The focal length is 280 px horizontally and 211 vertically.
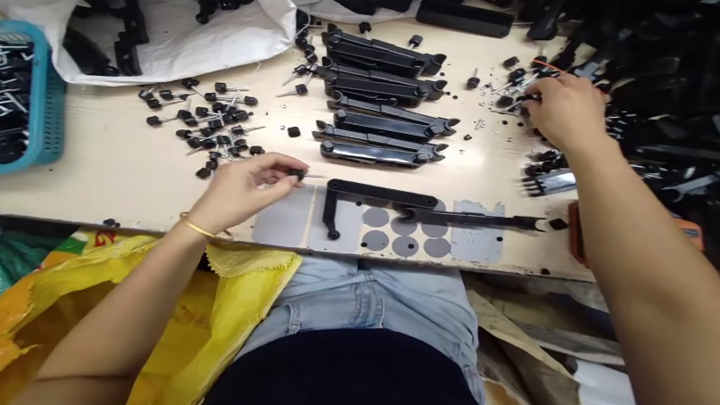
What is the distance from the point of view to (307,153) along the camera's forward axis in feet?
1.19

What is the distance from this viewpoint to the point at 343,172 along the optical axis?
36.5 cm

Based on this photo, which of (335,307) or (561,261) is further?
(561,261)

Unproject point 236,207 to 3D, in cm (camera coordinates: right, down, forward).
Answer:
(-10.9, 0.5, 23.8)

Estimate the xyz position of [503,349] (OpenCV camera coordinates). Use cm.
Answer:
(27.2, 36.6, 63.3)

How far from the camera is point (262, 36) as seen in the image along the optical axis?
0.32 metres

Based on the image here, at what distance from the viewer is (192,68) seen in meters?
0.32

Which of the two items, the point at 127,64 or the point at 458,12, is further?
the point at 458,12

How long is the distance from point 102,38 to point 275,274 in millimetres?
494

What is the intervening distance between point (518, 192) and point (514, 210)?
0.102 feet

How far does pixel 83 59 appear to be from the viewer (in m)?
0.29

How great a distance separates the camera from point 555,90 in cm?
31.3

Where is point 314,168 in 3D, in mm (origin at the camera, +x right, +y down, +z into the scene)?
(-62, -59, 364)

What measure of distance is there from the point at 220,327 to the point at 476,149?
437mm

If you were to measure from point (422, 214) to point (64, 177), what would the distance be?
47.9cm

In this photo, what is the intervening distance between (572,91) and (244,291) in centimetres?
49.4

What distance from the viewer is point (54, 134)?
31.0 cm

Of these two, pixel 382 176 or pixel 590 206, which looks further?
pixel 382 176

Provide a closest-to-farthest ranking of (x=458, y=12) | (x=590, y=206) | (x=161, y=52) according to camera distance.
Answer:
(x=590, y=206)
(x=161, y=52)
(x=458, y=12)

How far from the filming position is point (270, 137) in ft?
1.17

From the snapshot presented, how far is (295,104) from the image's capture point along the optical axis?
358 mm

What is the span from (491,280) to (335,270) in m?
0.69

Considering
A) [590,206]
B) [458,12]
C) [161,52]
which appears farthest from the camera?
[458,12]
